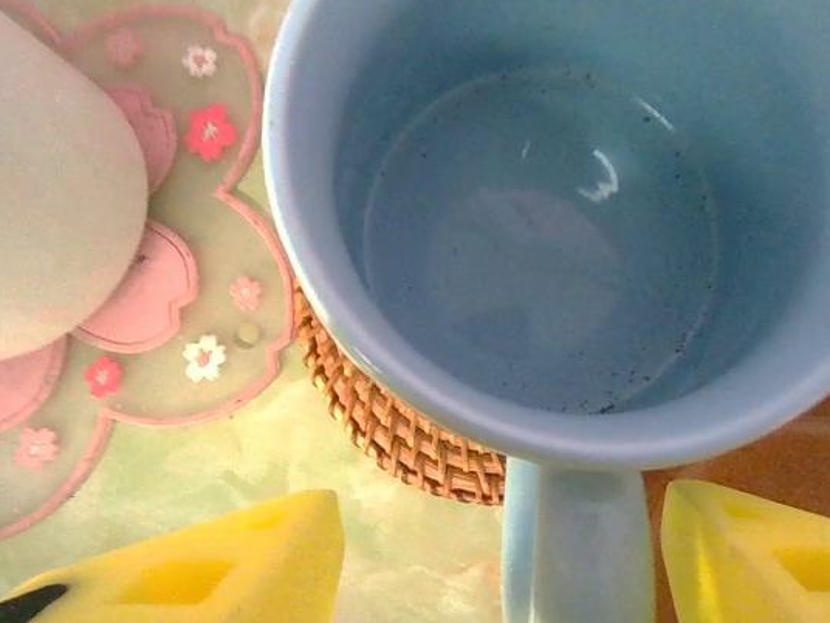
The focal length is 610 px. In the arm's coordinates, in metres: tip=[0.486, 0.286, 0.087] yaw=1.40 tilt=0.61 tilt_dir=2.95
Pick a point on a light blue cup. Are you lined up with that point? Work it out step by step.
Light blue cup: at (612, 216)
Spot straight below the gripper: (499, 463)
Gap right in the image ≈ 0.025 m
Gap up in the image ≈ 0.055 m
Image right, in the arm's axes = (cos(yaw), sin(yaw)) = (cos(1.40), sin(1.40)) = (0.170, 0.985)
Image up, in the arm's axes = (-sin(yaw), cos(yaw)) = (-0.985, 0.170)
Move = gap right × image right + gap up × image up = 0.025 × (0.170, 0.985) + 0.055 × (-0.985, 0.170) = (-0.050, 0.034) m
Target = tip + move = (0.486, 0.286) + (-0.050, 0.034) = (0.436, 0.320) m
Length of the move = √((-0.050)² + 0.034²) = 0.060 m
Lined up (within 0.02 m)? 0.060 ≥ 0.02, so no
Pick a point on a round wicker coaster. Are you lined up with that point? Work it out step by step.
Round wicker coaster: at (397, 431)
Spot straight below the gripper: (499, 463)
Gap right in the image ≈ -0.026 m
Gap up in the image ≈ 0.009 m
Image right, in the arm's axes = (cos(yaw), sin(yaw)) = (cos(1.40), sin(1.40)) = (0.170, 0.985)
Image up, in the arm's axes = (-sin(yaw), cos(yaw)) = (-0.985, 0.170)
Move = gap right × image right + gap up × image up = -0.026 × (0.170, 0.985) + 0.009 × (-0.985, 0.170) = (-0.013, -0.024) m
Target = tip + move = (0.486, 0.286) + (-0.013, -0.024) = (0.473, 0.262) m
Length of the move = √((-0.013)² + (-0.024)²) = 0.027 m
Lined up (within 0.02 m)? 0.027 ≥ 0.02, so no
